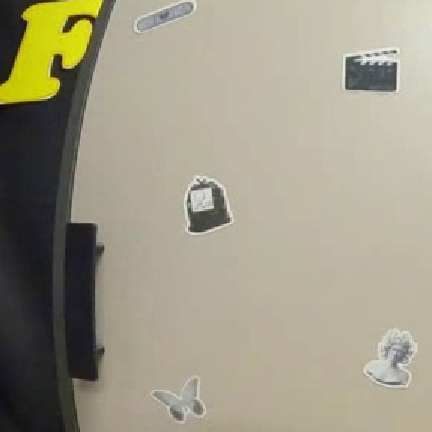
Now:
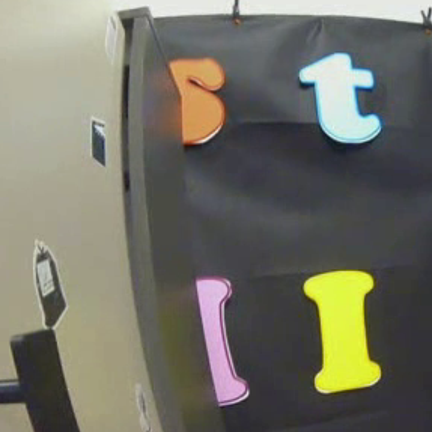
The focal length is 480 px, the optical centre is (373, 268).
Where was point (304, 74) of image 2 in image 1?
out of view
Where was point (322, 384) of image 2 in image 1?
out of view
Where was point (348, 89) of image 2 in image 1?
out of view
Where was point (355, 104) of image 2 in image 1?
out of view
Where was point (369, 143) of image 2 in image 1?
out of view
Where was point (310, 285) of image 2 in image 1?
out of view
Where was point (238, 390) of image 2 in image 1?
hidden
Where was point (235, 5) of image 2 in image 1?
out of view
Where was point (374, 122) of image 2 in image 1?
out of view
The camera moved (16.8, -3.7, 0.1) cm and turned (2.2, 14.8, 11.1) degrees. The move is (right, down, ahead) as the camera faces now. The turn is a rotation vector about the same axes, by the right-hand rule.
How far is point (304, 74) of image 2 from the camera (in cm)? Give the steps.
Same point in image 1: out of view, so can't triangulate
Depth by eye ≈ 96.2 cm
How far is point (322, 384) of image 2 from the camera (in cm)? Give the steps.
Same point in image 1: out of view, so can't triangulate
Depth by eye ≈ 93.3 cm
